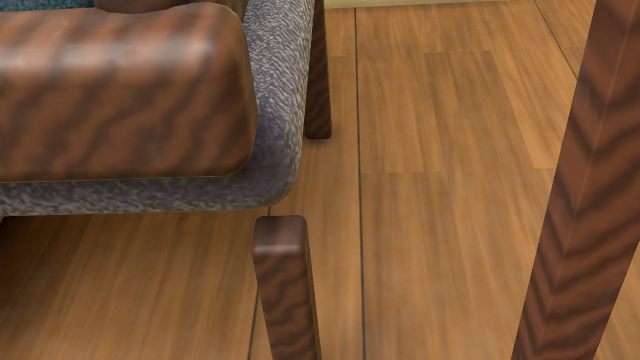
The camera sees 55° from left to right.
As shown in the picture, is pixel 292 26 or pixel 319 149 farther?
pixel 319 149

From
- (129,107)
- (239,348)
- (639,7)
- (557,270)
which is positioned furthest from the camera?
(239,348)

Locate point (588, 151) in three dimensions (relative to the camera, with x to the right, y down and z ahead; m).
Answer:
(0.168, -0.018, 0.384)

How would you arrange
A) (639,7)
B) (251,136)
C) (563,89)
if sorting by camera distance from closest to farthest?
(639,7), (251,136), (563,89)

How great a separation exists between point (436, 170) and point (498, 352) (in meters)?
0.442

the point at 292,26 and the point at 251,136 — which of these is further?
the point at 292,26

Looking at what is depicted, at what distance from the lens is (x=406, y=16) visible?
1.825 metres

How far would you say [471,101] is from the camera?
1464 mm

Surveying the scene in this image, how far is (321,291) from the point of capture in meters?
1.056

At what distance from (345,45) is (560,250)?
1344 millimetres

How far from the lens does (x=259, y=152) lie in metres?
0.583

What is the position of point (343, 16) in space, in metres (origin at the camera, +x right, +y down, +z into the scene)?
(0.071, -0.493, 1.852)

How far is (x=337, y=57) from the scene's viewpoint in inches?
65.60

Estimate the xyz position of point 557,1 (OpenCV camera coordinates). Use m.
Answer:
(0.710, -0.533, 1.836)

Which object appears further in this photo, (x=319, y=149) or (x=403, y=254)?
(x=319, y=149)

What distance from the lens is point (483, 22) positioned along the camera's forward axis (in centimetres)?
176.5

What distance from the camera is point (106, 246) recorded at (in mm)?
1173

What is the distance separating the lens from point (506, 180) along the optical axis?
124.2 centimetres

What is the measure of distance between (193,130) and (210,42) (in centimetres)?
7.4

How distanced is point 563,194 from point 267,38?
38.5 cm

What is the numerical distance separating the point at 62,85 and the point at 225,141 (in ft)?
0.430

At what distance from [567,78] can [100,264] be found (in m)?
1.157

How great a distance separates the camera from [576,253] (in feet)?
1.432
